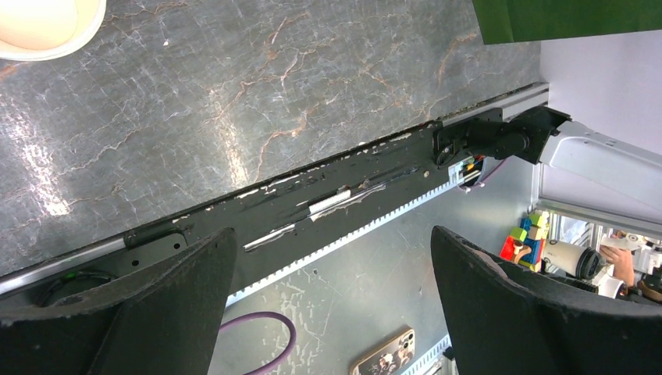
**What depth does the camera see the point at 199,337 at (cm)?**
10.8 cm or so.

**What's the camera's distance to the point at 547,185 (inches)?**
Roughly 32.9 in.

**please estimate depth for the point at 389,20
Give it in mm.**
459 mm or so.

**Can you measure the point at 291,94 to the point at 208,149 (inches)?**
My estimate is 4.6 in.

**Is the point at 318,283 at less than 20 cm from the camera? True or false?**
False.

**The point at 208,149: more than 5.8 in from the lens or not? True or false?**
True.

